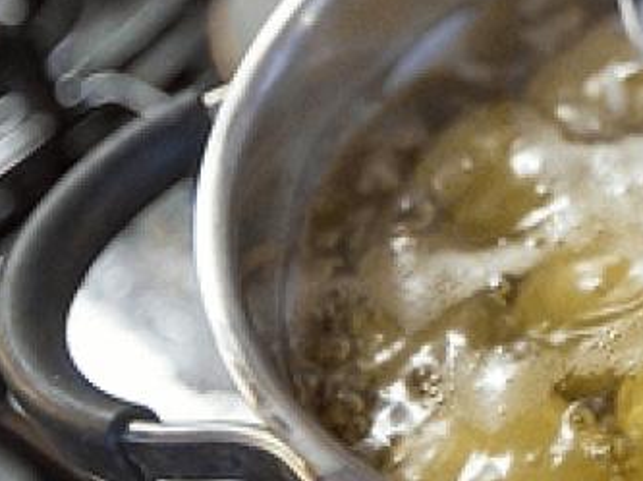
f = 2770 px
estimated 3D distance, the pan handle located at 49,306 to the spot at 545,140: 13.0 centimeters
farther target (the spot at 114,282, the pan handle located at 49,306): the spot at 114,282
line length the spot at 136,279 to the spot at 114,282: 0.5 centimeters
depth of the spot at 545,140: 59.1 centimeters
the spot at 520,103 distance from viewpoint: 60.3 centimeters
depth of the spot at 136,279: 63.9 centimeters
